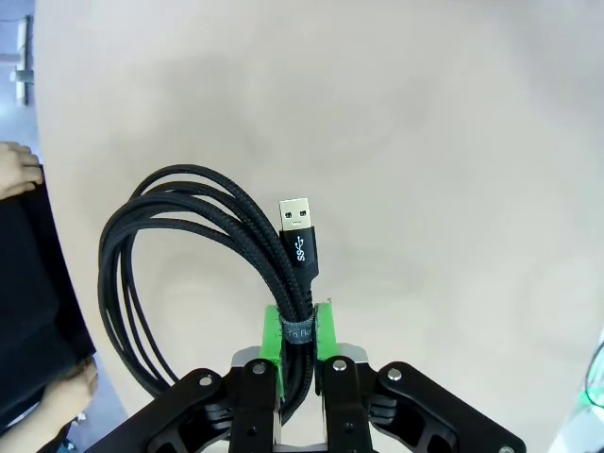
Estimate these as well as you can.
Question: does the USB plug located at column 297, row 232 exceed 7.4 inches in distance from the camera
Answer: No.

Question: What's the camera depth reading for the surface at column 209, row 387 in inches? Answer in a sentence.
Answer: The distance from the camera to the surface at column 209, row 387 comes out to 3.6 inches.

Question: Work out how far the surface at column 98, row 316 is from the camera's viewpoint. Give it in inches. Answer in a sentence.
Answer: Relative to the camera, the surface at column 98, row 316 sits at a depth of 13.4 inches.

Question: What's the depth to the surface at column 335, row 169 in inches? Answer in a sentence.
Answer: The range from the camera to the surface at column 335, row 169 is 10.1 inches.

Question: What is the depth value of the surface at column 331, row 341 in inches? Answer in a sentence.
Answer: The surface at column 331, row 341 has a depth from the camera of 4.7 inches.

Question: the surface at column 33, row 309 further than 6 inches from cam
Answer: Yes.

